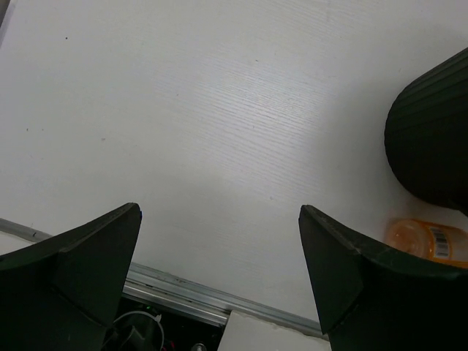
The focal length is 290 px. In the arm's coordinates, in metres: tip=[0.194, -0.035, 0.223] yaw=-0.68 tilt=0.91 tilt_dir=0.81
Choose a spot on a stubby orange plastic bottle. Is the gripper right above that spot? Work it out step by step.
Stubby orange plastic bottle: pixel (442, 244)
Going straight down, the gripper lands at: (208, 195)
Offset right in the image ≈ 0.264 m
Offset up in the image ≈ -0.055 m
Image right, in the arm's axes = (cos(yaw), sin(yaw)) = (cos(-0.68), sin(-0.68)) = (0.778, -0.629)
Image up, in the arm's axes = (-sin(yaw), cos(yaw)) = (0.629, 0.778)
Move = offset right * image right + offset up * image up = 0.264 * (0.778, -0.629) + (-0.055) * (0.629, 0.778) = (0.171, -0.209) m
New position = tip + move = (0.194, -0.035) + (0.171, -0.209) = (0.365, -0.244) m
Length of the move = sqrt(0.171^2 + (-0.209)^2) = 0.270 m
Lined up (within 0.02 m)? 0.270 >= 0.02, so no
